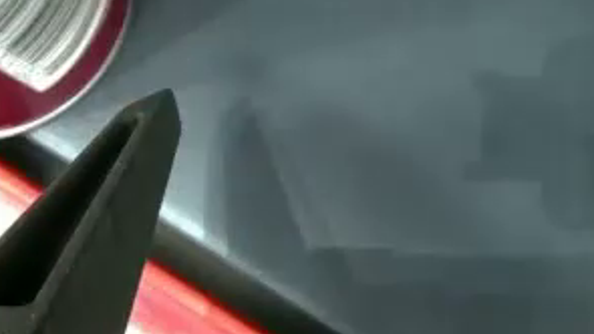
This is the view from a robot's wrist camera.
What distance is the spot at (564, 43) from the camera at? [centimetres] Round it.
15 centimetres.
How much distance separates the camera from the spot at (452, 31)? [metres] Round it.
0.15 metres.
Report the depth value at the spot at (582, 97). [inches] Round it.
6 inches.
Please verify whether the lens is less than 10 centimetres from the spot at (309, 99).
No.
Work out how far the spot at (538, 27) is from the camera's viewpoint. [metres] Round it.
0.15 metres.
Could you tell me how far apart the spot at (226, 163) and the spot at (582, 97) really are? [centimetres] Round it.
8 centimetres.
